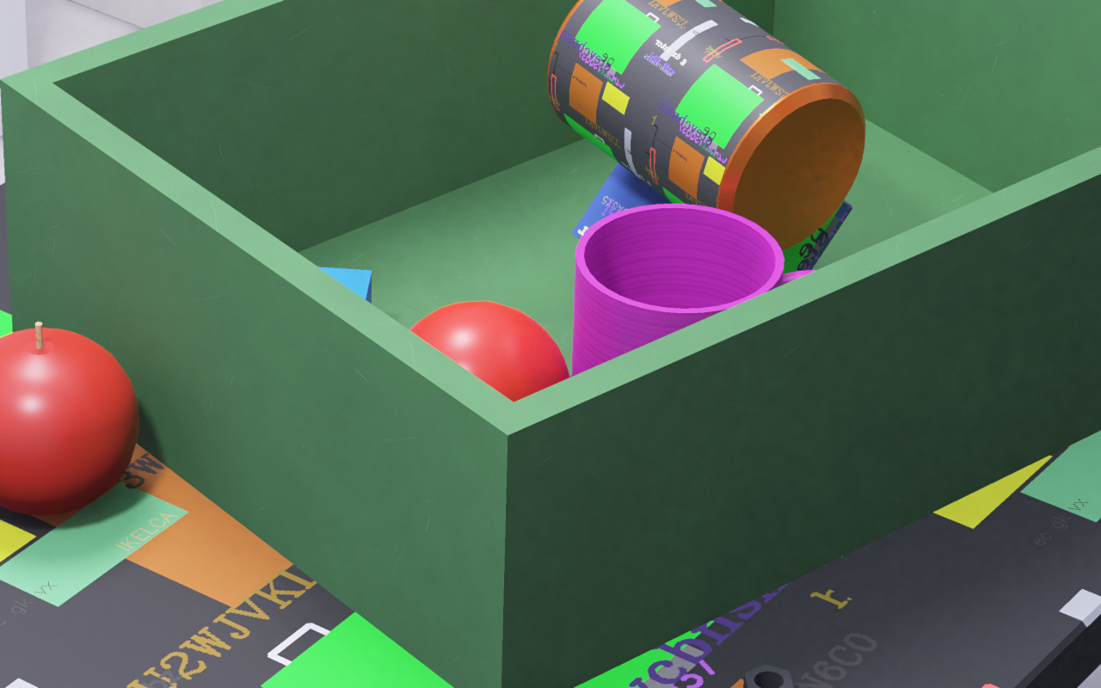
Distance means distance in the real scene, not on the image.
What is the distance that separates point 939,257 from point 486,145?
11.93 inches

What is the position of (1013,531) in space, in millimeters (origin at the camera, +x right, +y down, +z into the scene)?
(171, 69, 1578)

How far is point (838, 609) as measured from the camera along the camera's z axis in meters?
1.534

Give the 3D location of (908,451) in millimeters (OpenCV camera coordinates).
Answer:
(131, 39, 1560)

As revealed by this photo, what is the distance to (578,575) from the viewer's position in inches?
57.67

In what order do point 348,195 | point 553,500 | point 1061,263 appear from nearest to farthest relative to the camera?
point 553,500
point 1061,263
point 348,195

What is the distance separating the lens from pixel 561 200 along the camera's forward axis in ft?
5.784

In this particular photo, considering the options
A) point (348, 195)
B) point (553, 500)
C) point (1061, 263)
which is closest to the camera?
point (553, 500)

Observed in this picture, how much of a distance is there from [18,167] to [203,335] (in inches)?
4.69

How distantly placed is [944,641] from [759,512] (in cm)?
8.1

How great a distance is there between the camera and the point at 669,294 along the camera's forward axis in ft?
5.255

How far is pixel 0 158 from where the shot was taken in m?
2.972

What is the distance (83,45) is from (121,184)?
1.578 metres

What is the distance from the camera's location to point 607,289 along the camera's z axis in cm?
153.2

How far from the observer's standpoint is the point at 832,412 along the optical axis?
1519 mm

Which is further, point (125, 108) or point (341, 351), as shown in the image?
point (125, 108)

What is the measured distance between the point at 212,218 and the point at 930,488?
28.5cm

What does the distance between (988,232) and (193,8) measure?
1.623 metres

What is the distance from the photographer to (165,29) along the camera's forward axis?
1634 millimetres

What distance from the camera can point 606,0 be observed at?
163.6 cm

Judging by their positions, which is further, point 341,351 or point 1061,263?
point 1061,263

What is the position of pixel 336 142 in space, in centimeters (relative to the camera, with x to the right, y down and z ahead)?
(-8.6, -8.1, 171.0)
